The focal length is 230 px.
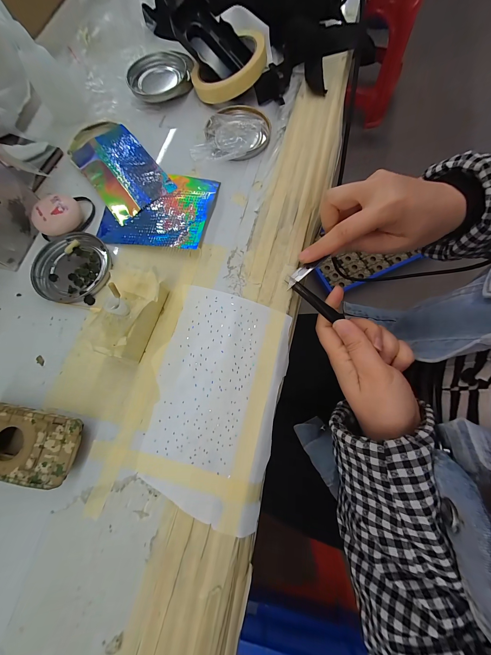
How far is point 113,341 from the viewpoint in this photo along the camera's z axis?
188 millimetres

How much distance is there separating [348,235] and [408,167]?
6.278 ft

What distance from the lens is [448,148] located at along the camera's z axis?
1.466 metres

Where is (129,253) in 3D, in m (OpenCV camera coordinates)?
(-0.123, -0.078, 0.244)

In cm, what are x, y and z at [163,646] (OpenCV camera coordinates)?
(-5.5, 21.4, 15.4)

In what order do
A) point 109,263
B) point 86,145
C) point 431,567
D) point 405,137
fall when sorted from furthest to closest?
1. point 405,137
2. point 86,145
3. point 109,263
4. point 431,567

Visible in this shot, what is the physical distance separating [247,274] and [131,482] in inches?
8.33

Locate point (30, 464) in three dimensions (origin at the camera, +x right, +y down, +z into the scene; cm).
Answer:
(-16.3, 10.4, 17.4)

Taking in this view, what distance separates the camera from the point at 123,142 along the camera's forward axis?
276mm

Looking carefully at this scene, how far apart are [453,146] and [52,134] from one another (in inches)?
83.69

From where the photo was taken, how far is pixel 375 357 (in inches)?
7.74

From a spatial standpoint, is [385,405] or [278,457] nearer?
[385,405]

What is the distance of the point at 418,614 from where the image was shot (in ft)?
0.554

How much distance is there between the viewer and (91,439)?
19.9 centimetres

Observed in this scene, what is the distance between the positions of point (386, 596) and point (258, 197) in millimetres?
383

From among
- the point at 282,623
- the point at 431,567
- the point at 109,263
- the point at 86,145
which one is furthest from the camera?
the point at 282,623

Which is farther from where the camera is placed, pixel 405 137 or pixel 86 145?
pixel 405 137

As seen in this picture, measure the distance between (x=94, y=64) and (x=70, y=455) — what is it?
51.3cm

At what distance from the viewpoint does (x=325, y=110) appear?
293 millimetres

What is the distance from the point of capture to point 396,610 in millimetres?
175

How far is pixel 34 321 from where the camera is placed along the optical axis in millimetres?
232

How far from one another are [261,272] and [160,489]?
0.696ft

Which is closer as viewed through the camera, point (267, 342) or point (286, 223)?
point (267, 342)
